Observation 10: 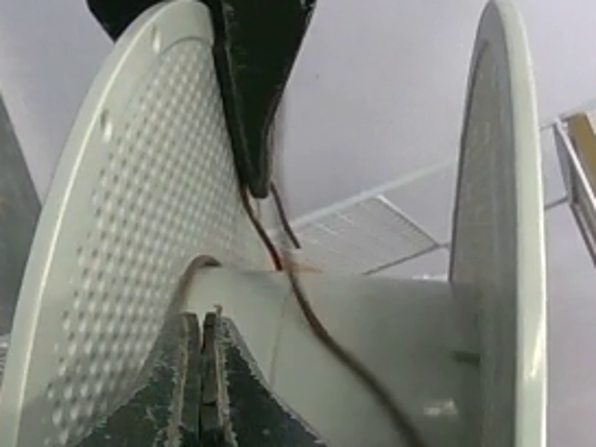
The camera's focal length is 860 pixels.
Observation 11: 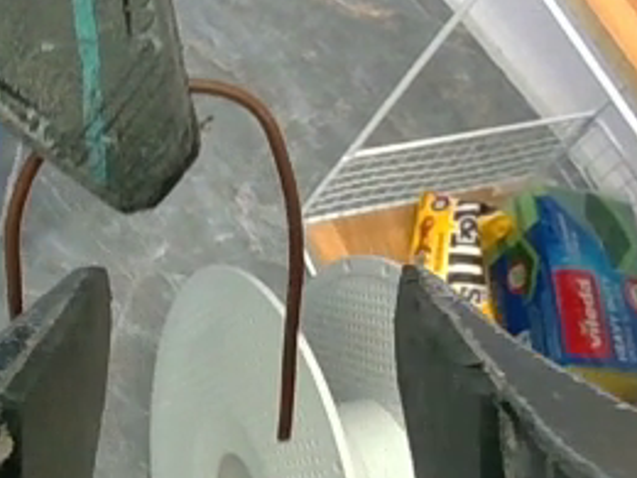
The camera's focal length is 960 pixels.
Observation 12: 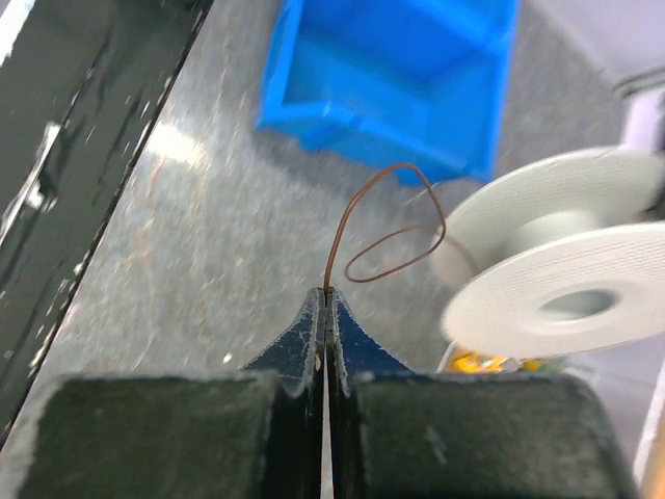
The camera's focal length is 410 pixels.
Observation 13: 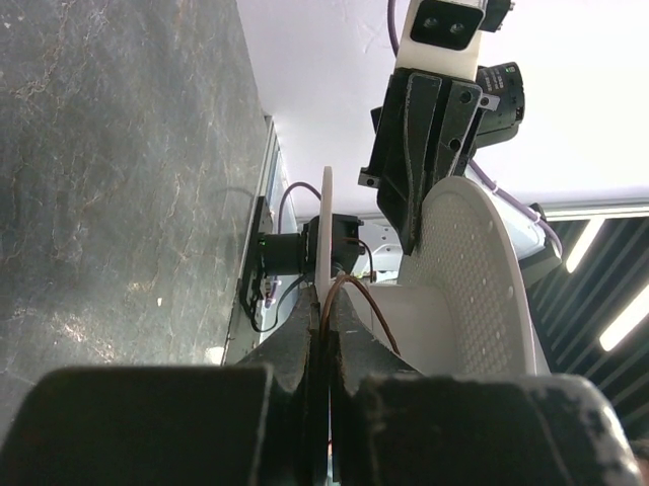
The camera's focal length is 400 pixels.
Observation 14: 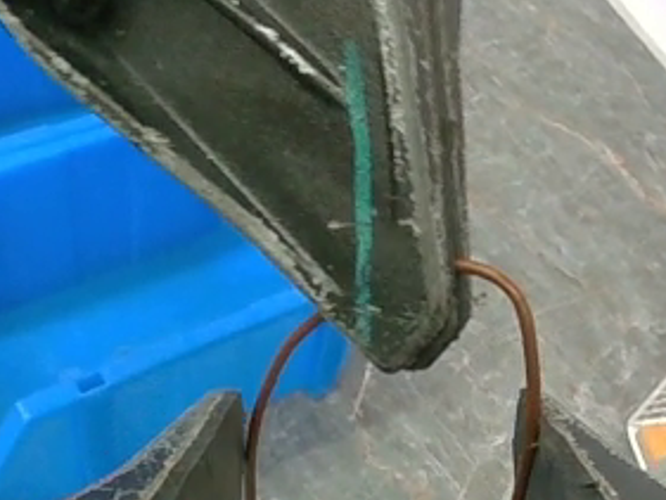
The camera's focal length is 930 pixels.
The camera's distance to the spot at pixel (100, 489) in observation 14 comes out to 0.10 m.
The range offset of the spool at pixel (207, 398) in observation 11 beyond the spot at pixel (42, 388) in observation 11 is 0.29 m.
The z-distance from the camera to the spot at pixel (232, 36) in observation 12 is 0.41 m.
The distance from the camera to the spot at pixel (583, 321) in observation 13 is 3.45 m.
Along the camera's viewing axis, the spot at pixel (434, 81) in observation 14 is 0.13 m out.
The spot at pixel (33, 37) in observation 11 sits 0.10 m from the camera.
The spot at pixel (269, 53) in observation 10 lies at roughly 0.20 m from the camera.
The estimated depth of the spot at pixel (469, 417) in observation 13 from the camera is 0.03 m.
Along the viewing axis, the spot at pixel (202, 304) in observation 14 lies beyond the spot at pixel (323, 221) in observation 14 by 0.45 m.
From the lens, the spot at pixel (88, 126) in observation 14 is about 0.50 m away.
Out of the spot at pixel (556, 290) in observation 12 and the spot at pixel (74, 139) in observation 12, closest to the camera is the spot at pixel (556, 290) in observation 12.
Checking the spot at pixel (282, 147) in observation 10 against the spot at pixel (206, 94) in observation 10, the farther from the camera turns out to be the spot at pixel (282, 147) in observation 10.
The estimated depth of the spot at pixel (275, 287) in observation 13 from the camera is 0.65 m.
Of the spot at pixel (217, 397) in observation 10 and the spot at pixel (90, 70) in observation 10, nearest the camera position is the spot at pixel (217, 397) in observation 10.
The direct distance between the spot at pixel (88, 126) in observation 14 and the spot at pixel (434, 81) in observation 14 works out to 0.40 m.
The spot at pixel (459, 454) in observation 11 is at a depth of 0.10 m.
